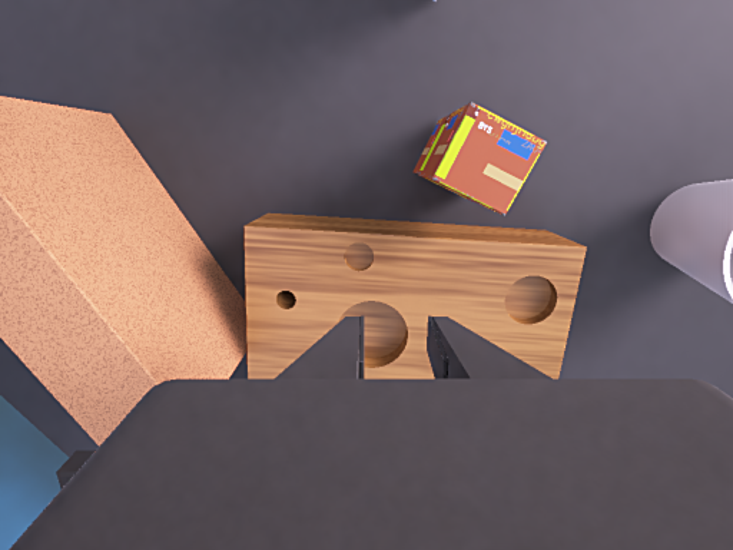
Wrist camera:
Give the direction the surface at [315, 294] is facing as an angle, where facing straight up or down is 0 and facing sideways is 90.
0°
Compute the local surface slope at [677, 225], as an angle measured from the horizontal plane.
81°
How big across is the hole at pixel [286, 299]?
1.3 cm
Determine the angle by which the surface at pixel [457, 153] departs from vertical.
89°
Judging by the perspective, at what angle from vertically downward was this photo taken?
16°
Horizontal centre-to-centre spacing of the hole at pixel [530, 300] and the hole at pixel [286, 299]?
15.3 cm
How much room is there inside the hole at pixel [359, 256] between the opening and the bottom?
0.5 cm
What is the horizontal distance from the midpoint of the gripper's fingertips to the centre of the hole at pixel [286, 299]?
6.8 cm
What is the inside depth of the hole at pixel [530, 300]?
0.9 cm
